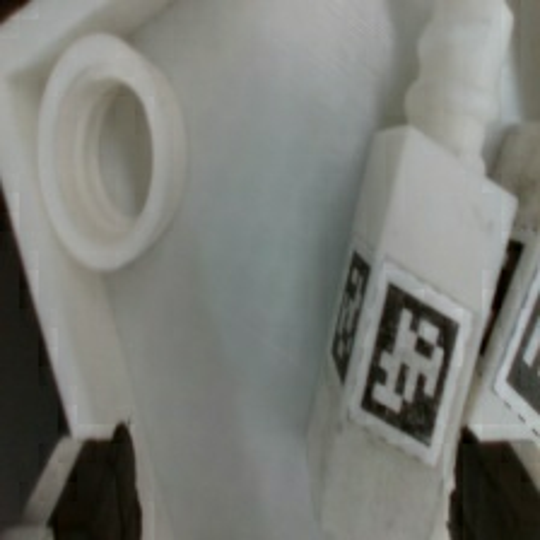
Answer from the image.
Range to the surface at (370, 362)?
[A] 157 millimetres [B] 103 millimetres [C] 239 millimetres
B
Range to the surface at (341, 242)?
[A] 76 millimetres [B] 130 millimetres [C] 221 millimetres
B
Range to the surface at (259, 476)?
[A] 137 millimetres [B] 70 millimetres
A
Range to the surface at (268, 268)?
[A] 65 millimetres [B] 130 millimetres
B
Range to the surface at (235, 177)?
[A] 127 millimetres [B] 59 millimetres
A
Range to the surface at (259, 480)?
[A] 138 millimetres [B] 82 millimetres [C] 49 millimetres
A
